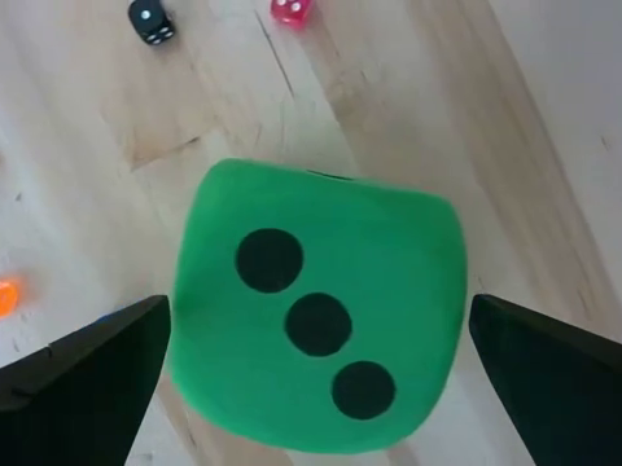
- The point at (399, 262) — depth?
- Approximately 10.7 cm.
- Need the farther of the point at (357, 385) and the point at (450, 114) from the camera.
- It would be the point at (450, 114).
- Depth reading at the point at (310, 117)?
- 17.7 cm.
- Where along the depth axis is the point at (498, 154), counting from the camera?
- The point at (498, 154) sits about 18.0 cm away.
